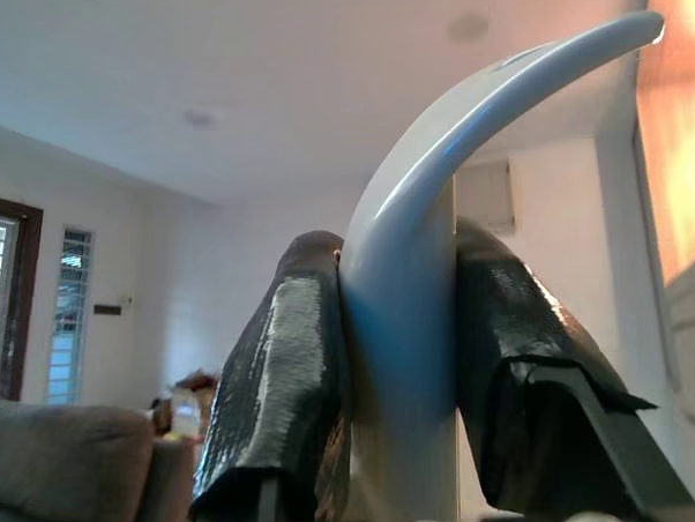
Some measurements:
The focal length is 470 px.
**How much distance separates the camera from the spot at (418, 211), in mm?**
66 mm.

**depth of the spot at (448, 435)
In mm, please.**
82 mm.

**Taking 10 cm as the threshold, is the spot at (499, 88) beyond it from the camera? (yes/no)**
No.

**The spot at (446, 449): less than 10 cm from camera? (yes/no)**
Yes.

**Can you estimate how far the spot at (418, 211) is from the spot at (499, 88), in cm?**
1.9 cm.

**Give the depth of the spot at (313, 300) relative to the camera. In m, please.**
0.067 m.

